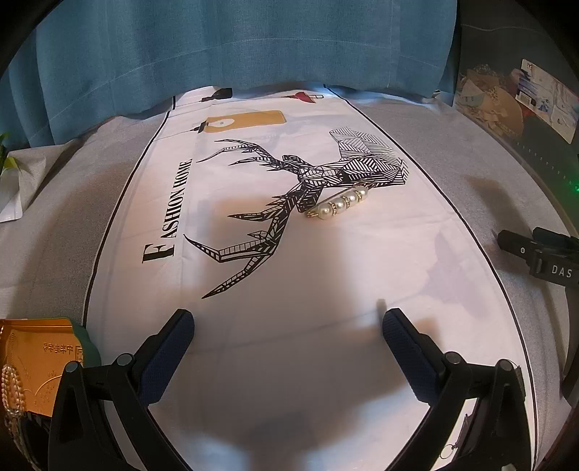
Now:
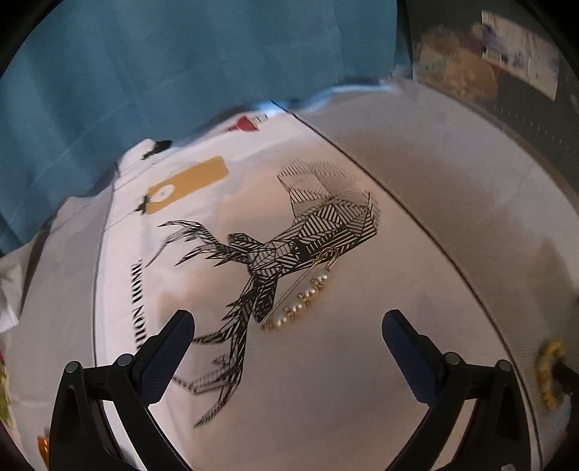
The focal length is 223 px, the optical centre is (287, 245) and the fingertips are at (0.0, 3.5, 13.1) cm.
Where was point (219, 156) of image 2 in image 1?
[279, 110]
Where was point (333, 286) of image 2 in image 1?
[368, 204]
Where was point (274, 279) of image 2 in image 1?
[319, 188]
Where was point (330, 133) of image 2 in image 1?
[375, 120]
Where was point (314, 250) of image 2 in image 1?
[355, 179]
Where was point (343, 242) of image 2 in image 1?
[378, 180]
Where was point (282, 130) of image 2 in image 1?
[336, 107]
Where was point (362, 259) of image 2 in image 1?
[392, 194]
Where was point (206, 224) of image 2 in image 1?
[263, 146]
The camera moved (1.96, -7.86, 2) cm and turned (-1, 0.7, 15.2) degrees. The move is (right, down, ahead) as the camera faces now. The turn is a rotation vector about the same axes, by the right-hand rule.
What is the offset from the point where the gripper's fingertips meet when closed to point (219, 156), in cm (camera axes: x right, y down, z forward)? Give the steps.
In image 1: (279, 110)
Lens distortion: too large to triangulate
Depth by eye ≈ 26.4 cm
Right of the camera ≈ -8.9 cm
Down from the camera ≈ -11.6 cm
From the fingertips = (right, down, depth) - fingertips = (-8.9, -11.6, 26.4) - (0.0, 3.5, 13.1) = (-8.9, -15.1, 13.3) cm
Would the fingertips close on that exact spot? no
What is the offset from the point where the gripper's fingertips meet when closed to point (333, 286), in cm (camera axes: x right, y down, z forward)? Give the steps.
In image 1: (368, 204)
Lens distortion: small
Corrected for the turn = (368, 204) rotated by (1, -0.7, -15.2) degrees = (351, 181)
Disparity in y = 181 - 286 = -105 px
Pixels from centre = 181 - 245 = -64 px
Depth = (focal length · move down - pixels from centre · move ahead) / disparity = (223 · (-7.86) - (-64) · 2) / (-105) = (-1752.78 - (-128)) / (-105) = -1624.78 / (-105) = 15.5 cm
Right of the camera = (x - centre x) · depth / focal length = (333 - 287) · 15.5 / 223 = 3.2 cm
Down from the camera = (y - centre y) · depth / focal length = (286 - 245) · 15.5 / 223 = 2.8 cm
From the fingertips = (right, down, depth) - fingertips = (3.2, 2.8, 15.5) - (0.0, 3.5, 13.1) = (3.2, -0.7, 2.4) cm
Would the fingertips close on that exact spot? no
